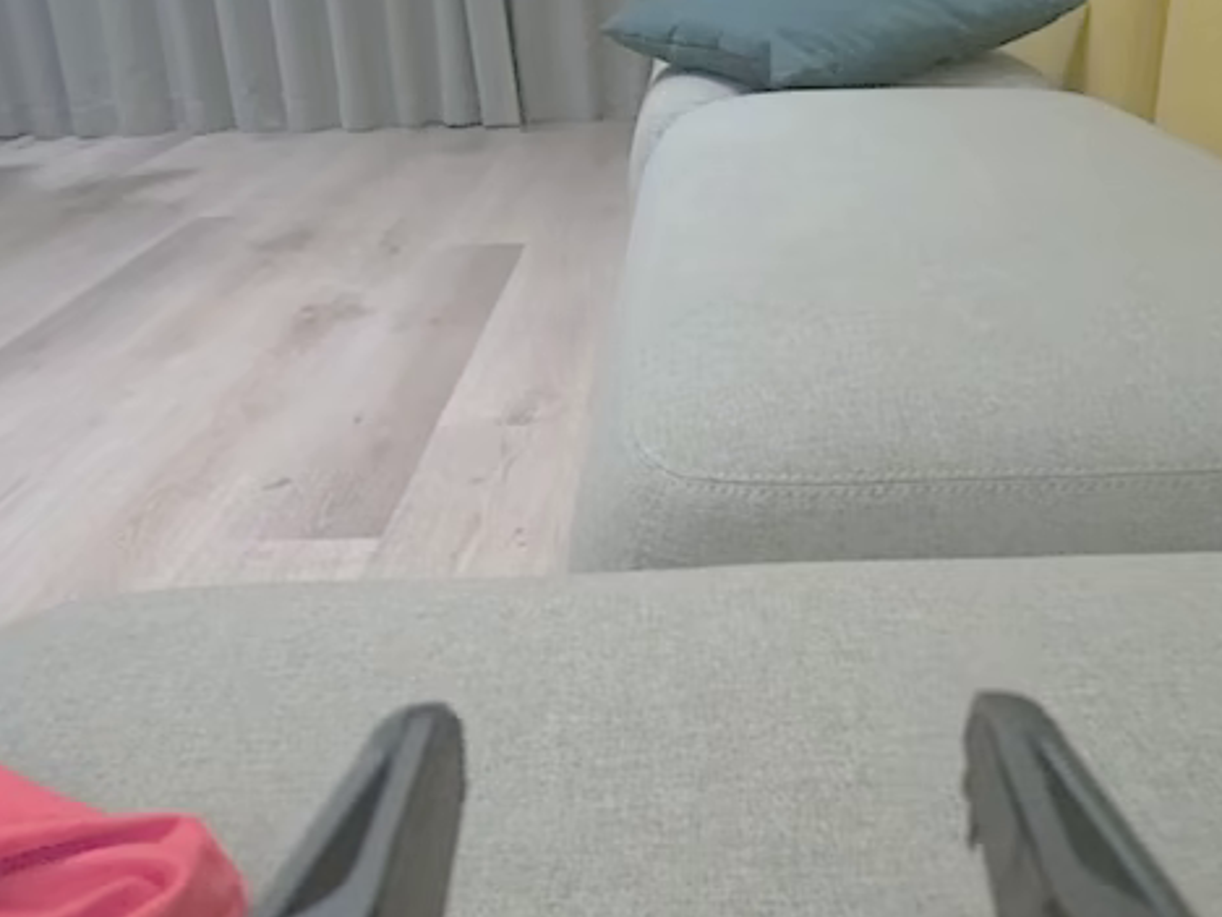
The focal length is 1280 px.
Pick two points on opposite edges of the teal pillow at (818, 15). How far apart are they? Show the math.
Actual size ≈ 64.4 cm
Edges: (606, 28), (1081, 0)
Size in pixels = sqrt((1081 - 606)^2 + (28 - 0)^2) = 476 px
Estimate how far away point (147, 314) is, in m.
2.034
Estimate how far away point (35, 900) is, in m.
0.270
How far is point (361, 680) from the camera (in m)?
0.386
